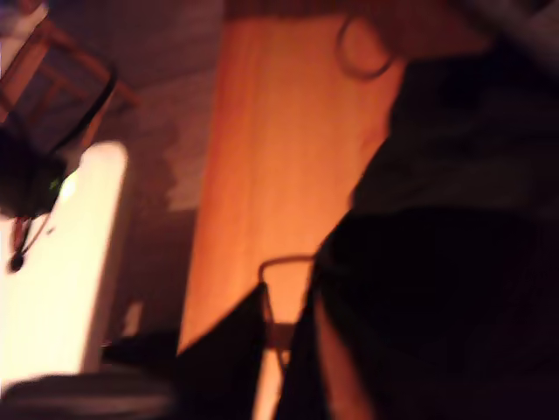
Comparing how far the spot at pixel (x=209, y=349) and the spot at pixel (x=498, y=295) are from the camera, the farther is the spot at pixel (x=498, y=295).
From where the picture was taken, the spot at pixel (x=3, y=45) is about 1.146 m away.
Of the spot at pixel (x=486, y=223) and the spot at pixel (x=154, y=259), the camera is farther from the spot at pixel (x=154, y=259).
The Euclidean distance from the spot at pixel (x=154, y=259) to the spot at pixel (x=3, y=45) measures 0.758 m.
The z-distance from the camera to the spot at pixel (x=394, y=343) is 0.234 m.
Measured from the camera, the spot at pixel (x=389, y=189) is 0.275 m away.
